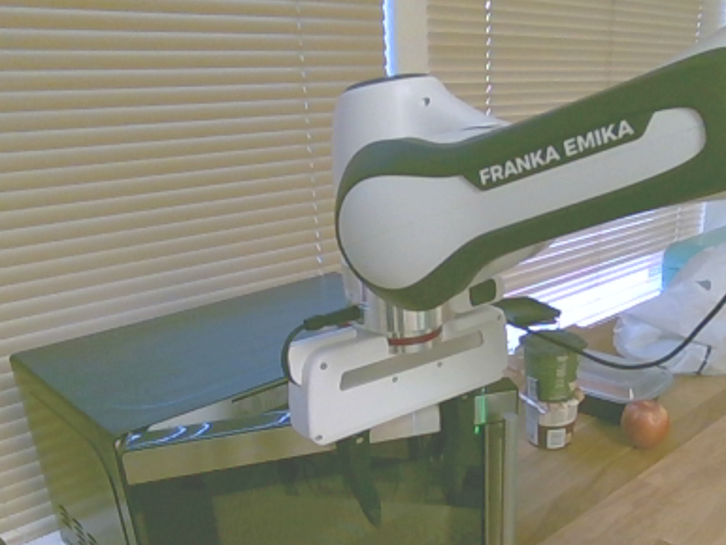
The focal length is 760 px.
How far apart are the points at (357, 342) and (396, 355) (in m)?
0.041
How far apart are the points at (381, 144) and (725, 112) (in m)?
0.186
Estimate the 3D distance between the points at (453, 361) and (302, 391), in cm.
13.6
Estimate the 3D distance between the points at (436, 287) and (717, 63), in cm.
18.2
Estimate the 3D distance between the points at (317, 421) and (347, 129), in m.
0.210
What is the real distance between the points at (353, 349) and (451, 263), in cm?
17.2
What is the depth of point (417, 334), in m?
0.585
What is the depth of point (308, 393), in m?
0.552
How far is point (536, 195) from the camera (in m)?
0.383
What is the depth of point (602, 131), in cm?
35.8
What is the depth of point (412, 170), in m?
0.406
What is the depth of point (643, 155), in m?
0.356
